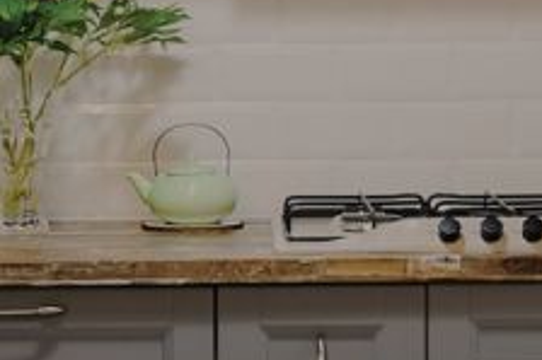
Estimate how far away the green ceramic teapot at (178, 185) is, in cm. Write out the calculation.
Opposite edges: (188, 121), (188, 228)
Actual size ≈ 18.1 cm
Size in the image = 228 - 121 = 107 px
Focal length ≈ 2270 px
Depth = focal length × actual size / size in the image = 2270 × 18.1 / 107 = 384.0 cm
